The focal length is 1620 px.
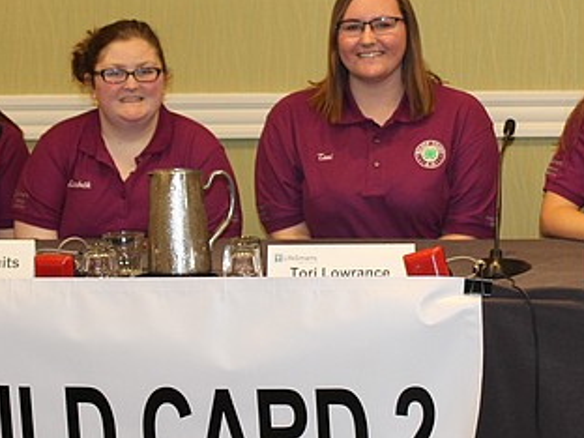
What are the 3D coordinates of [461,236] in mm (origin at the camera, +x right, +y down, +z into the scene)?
(372, 39, 3549)

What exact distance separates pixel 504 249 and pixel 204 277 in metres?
0.74

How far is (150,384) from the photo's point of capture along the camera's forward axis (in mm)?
2626

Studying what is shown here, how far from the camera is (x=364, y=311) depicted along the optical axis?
2.55m

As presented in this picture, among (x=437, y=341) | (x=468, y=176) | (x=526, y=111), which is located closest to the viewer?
(x=437, y=341)

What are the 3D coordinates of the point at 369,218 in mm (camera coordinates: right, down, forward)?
(173, -2, 3588)

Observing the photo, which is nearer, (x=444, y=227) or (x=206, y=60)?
(x=444, y=227)

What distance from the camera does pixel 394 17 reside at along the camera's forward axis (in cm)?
357

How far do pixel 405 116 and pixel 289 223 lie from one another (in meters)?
0.36

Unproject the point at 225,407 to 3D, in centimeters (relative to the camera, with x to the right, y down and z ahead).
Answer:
(-11, 30, 260)

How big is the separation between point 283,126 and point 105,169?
0.42 meters

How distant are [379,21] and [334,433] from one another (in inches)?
50.1

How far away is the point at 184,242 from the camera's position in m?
2.83

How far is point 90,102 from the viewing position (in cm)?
459

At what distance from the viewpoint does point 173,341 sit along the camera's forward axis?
8.61ft

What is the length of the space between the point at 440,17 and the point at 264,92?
53 centimetres

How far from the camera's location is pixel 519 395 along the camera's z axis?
2.62m

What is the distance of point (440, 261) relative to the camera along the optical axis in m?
2.67

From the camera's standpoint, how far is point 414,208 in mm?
3563

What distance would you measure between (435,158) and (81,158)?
0.79 m

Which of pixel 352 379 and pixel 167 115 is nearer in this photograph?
pixel 352 379

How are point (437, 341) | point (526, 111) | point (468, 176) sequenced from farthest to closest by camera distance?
point (526, 111), point (468, 176), point (437, 341)

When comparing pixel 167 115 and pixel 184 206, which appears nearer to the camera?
pixel 184 206
